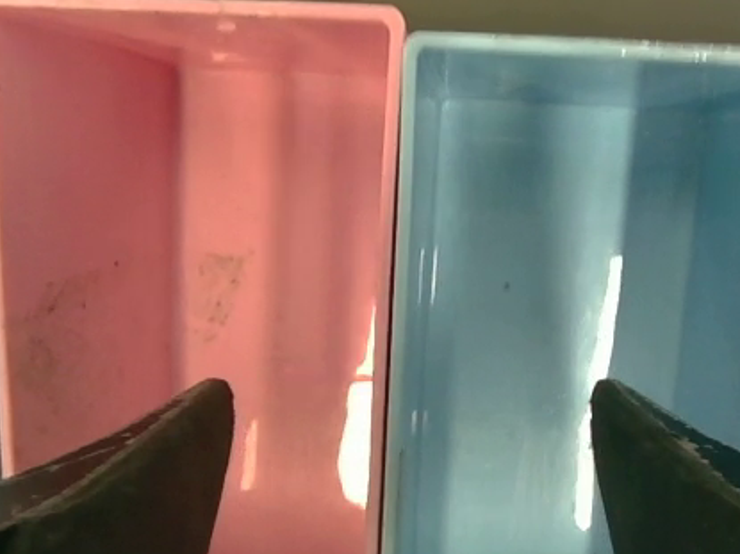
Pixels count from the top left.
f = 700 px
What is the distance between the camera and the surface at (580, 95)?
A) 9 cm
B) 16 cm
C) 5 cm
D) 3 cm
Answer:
B
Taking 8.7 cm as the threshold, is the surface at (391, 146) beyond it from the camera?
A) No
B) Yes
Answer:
B
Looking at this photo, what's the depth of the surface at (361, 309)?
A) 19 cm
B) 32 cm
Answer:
A
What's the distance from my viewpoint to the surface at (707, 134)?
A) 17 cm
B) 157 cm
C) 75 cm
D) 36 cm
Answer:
A
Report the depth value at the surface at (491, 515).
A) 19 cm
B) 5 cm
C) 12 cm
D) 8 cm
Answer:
A
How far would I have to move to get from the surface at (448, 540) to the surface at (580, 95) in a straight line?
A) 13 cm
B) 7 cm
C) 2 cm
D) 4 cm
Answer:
A
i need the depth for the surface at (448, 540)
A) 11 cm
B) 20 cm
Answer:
B
